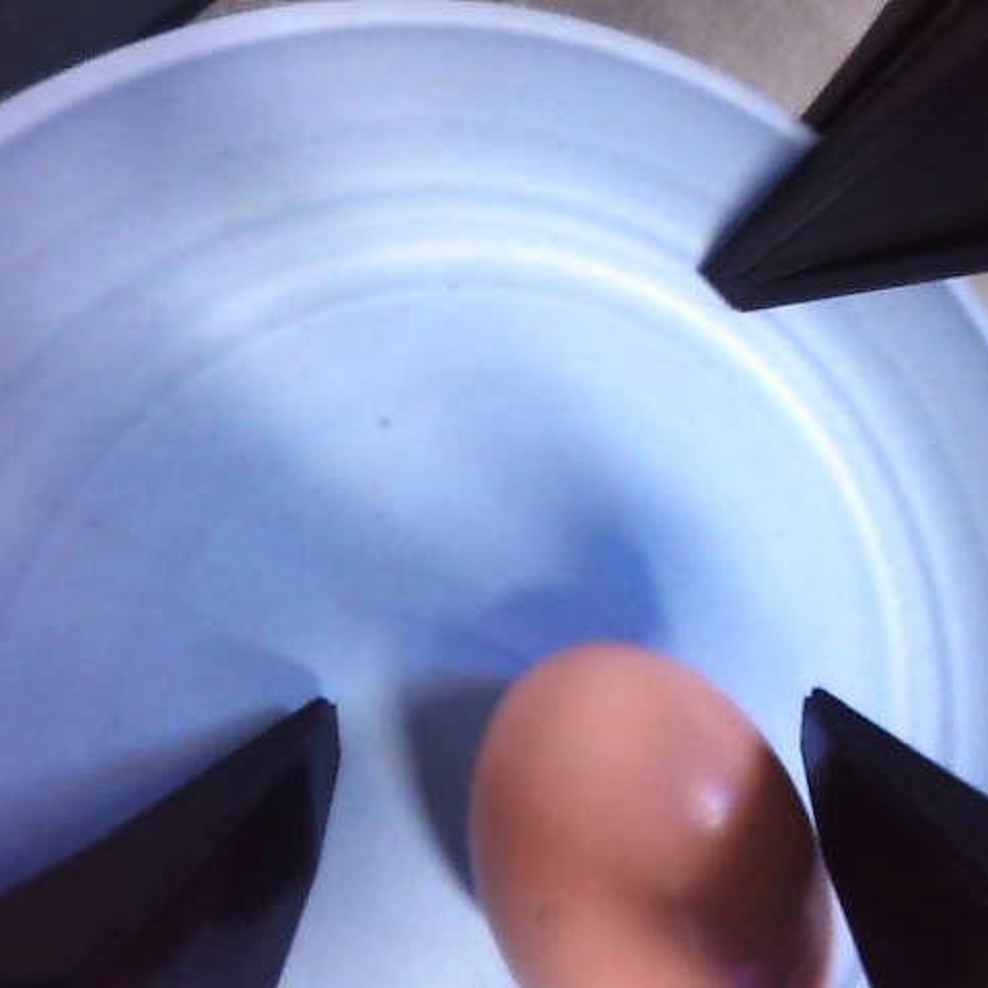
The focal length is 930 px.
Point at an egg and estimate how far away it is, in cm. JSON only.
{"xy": [647, 853], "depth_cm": 10.1}
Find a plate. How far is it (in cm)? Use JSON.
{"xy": [332, 375], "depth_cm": 13.5}
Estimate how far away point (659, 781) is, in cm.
10.4
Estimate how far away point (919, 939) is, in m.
0.092
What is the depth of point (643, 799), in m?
0.103
